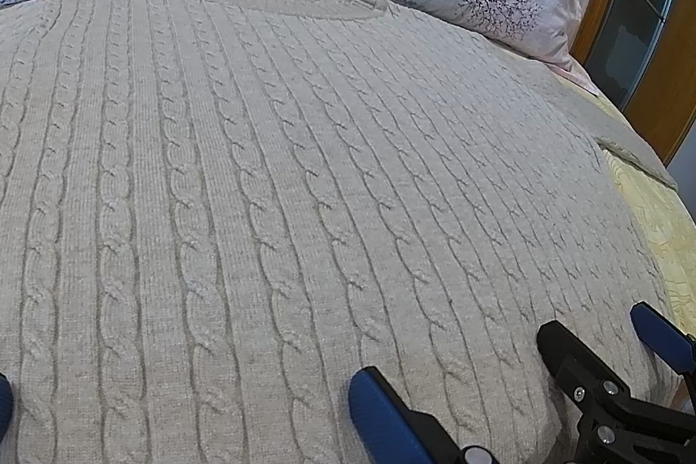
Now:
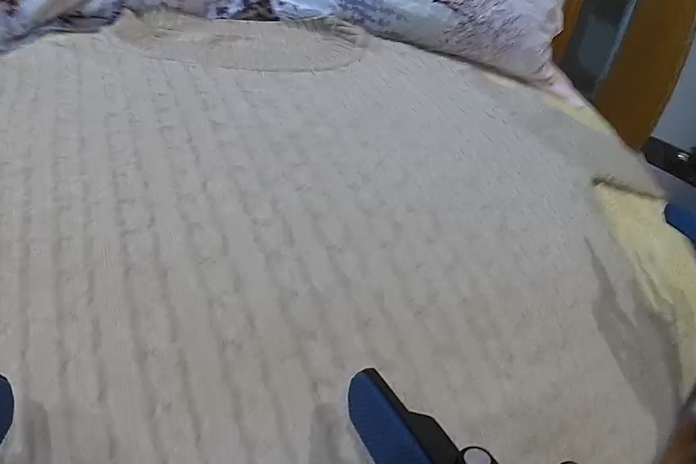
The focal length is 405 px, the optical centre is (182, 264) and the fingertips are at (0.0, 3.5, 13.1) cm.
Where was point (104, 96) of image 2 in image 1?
[151, 20]
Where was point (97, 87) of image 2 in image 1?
[145, 16]
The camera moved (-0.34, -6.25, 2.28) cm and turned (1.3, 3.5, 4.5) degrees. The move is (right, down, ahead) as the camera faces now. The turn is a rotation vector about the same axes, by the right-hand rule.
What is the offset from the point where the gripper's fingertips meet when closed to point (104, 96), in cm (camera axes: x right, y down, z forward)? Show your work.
Match in image 1: (151, 20)
Lens distortion: too large to triangulate
Depth by eye ≈ 23.1 cm
Right of the camera ≈ -4.8 cm
Down from the camera ≈ -10.4 cm
From the fingertips = (right, down, depth) − fingertips = (-4.8, -10.4, 23.1) − (0.0, 3.5, 13.1) = (-4.8, -13.9, 10.0) cm
Would the fingertips close on that exact spot? no
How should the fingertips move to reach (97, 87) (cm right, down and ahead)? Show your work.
Match in image 1: (145, 16)
Lens distortion: too large to triangulate
Depth by eye ≈ 23.6 cm
Right of the camera ≈ -5.4 cm
Down from the camera ≈ -11.2 cm
From the fingertips = (right, down, depth) − fingertips = (-5.4, -11.2, 23.6) − (0.0, 3.5, 13.1) = (-5.4, -14.7, 10.5) cm
Would the fingertips close on that exact spot? no
